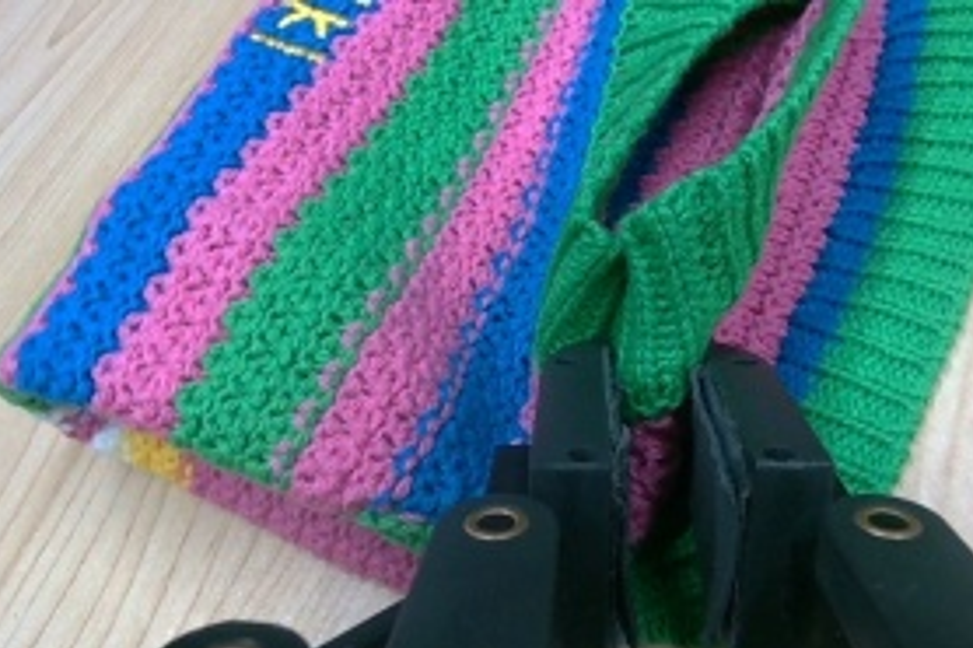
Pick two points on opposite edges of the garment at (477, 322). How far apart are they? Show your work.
True size: about 13.2 cm
Endpoints: (26, 322), (957, 322)
Size in the image = 957 - 26 = 931 px
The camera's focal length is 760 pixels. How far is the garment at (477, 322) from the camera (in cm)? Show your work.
Distance = focal length * true size / size in the image = 760 * 13.2 / 931 = 10.8 cm
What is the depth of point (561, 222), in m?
0.114
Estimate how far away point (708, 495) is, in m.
0.087
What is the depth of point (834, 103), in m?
0.131
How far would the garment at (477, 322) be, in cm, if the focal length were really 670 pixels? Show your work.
Distance = focal length * true size / size in the image = 670 * 13.2 / 931 = 9.5 cm
